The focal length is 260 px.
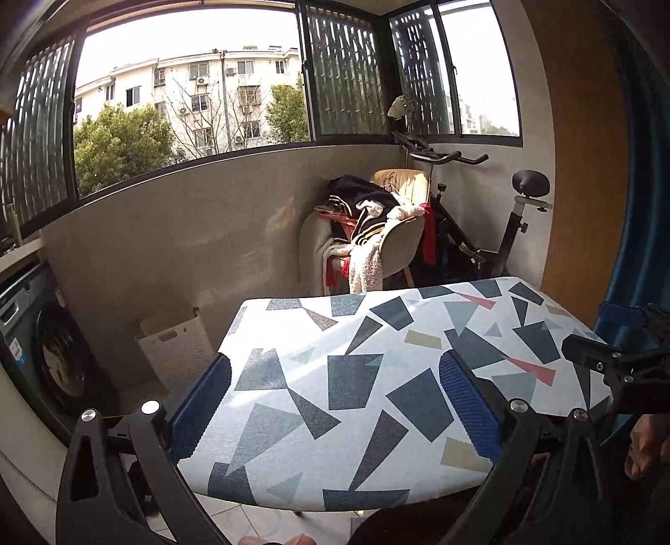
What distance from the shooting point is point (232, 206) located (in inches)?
45.73

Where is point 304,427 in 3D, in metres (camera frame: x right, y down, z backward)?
(-0.049, 0.249, -0.379)

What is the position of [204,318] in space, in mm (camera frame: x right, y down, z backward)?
(-675, 210, -1227)

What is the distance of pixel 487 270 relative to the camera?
3.939ft

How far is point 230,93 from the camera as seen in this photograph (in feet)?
3.753

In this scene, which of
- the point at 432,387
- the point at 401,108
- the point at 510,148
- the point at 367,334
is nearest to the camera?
the point at 432,387

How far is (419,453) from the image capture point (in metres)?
0.308

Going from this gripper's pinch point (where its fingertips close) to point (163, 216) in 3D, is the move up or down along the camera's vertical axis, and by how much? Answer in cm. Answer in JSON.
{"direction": "up", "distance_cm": 32.1}

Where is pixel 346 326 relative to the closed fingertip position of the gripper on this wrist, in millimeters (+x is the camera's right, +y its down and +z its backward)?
(32, 84, -504)

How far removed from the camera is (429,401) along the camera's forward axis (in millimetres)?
396

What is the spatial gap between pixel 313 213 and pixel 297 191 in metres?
0.153

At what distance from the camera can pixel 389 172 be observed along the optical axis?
1.390 meters

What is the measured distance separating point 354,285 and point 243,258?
0.593m

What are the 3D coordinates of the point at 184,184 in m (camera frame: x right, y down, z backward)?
(-0.684, -0.432, -0.985)

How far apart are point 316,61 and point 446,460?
2069 mm

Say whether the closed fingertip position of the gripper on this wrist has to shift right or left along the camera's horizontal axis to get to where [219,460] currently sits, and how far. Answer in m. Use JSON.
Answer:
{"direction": "left", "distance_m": 0.186}

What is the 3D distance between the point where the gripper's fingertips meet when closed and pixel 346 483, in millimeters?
297

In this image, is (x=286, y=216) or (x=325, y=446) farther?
(x=286, y=216)

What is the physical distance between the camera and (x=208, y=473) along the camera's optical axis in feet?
0.943

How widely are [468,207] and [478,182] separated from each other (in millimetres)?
185

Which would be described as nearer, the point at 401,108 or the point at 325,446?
the point at 325,446

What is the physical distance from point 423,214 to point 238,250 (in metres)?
0.942

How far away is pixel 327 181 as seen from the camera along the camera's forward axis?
142.9 cm

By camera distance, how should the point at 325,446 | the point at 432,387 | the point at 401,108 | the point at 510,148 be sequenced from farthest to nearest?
the point at 401,108 → the point at 510,148 → the point at 432,387 → the point at 325,446

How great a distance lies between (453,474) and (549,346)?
0.394m

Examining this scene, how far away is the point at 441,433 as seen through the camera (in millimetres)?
331

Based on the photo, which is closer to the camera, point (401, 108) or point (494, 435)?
point (494, 435)
